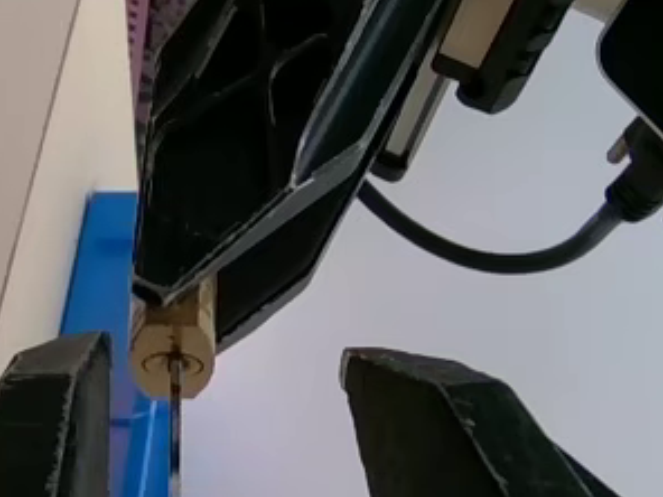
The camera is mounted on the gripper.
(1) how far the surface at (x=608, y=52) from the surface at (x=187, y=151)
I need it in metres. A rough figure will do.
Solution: roughly 0.10 metres
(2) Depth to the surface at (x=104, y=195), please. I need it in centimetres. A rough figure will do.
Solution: roughly 55 centimetres
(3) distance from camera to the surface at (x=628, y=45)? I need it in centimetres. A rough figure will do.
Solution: roughly 17 centimetres
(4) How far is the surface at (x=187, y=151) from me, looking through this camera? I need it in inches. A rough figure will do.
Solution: roughly 4 inches
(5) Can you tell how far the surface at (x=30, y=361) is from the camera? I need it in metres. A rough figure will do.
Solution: roughly 0.09 metres
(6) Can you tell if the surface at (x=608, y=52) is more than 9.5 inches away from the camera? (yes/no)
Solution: no
